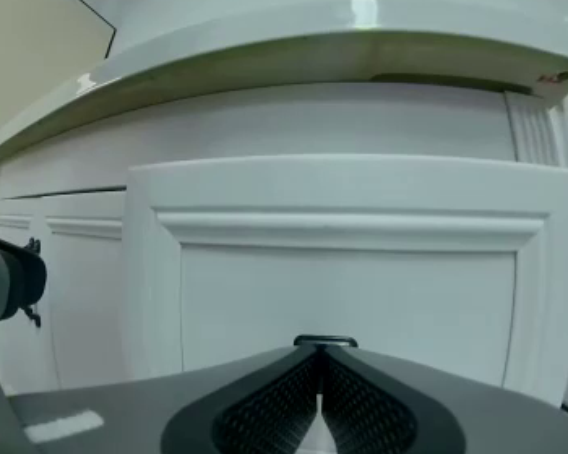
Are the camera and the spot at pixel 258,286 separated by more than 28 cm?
No.
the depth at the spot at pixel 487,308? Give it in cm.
About 10 cm.
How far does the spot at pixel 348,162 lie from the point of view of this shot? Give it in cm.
About 12 cm.
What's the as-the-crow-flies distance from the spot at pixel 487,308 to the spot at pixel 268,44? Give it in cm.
About 24 cm.
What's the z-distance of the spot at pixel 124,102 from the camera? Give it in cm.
About 25 cm.
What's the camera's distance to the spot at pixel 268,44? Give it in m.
About 0.17 m.
